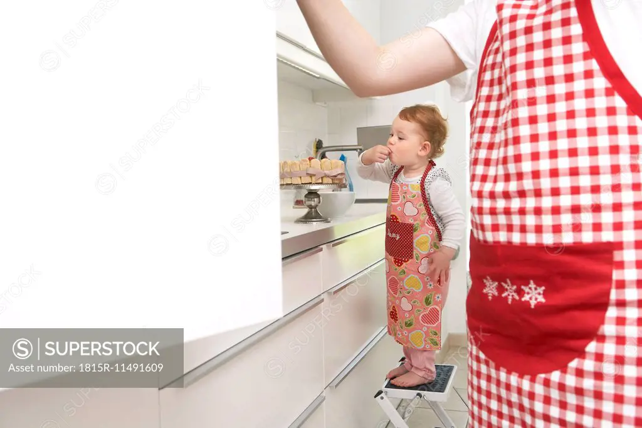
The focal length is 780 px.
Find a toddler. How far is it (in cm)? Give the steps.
Location: (417, 236)
Endpoints: (412, 107), (419, 384)
Span in pixels = sqrt((419 - 412)^2 + (384 - 107)^2) = 277 px
Real span ≈ 86.4 cm
Distance from the camera = focal length * real span / span in pixels = 780 * 86.4 / 277 = 243.3 cm
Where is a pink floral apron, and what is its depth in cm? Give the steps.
Location: (412, 267)
Endpoints: (402, 167), (417, 347)
Span in pixels = sqrt((417 - 402)^2 + (347 - 167)^2) = 181 px
Real span ≈ 56.1 cm
Distance from the camera = focal length * real span / span in pixels = 780 * 56.1 / 181 = 241.8 cm
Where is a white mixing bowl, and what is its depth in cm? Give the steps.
Location: (336, 203)
Endpoints: (317, 209), (355, 196)
Span in pixels = sqrt((355 - 317)^2 + (209 - 196)^2) = 40 px
Real span ≈ 13.7 cm
Distance from the camera = focal length * real span / span in pixels = 780 * 13.7 / 40 = 267.1 cm
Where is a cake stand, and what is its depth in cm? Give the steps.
Location: (313, 199)
Endpoints: (300, 222), (322, 183)
Span in pixels = sqrt((322 - 300)^2 + (222 - 183)^2) = 45 px
Real span ≈ 14.6 cm
Distance from the camera = focal length * real span / span in pixels = 780 * 14.6 / 45 = 253.1 cm
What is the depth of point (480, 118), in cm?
154.3
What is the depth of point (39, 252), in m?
1.252
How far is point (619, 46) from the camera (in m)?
1.434
